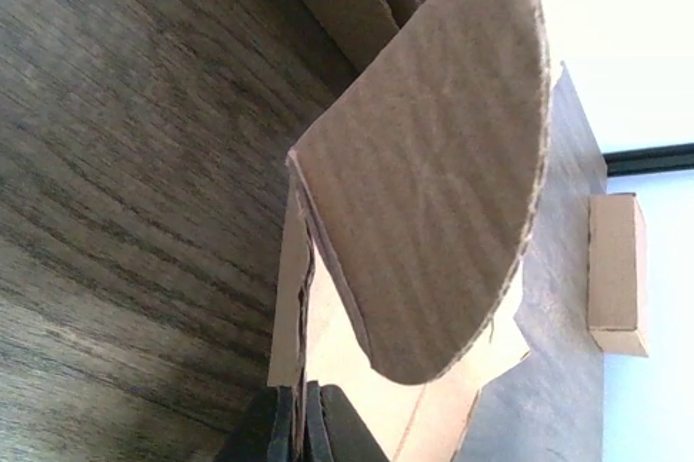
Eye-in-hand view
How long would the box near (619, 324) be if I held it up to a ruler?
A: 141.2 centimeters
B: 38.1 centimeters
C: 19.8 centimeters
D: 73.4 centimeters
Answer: C
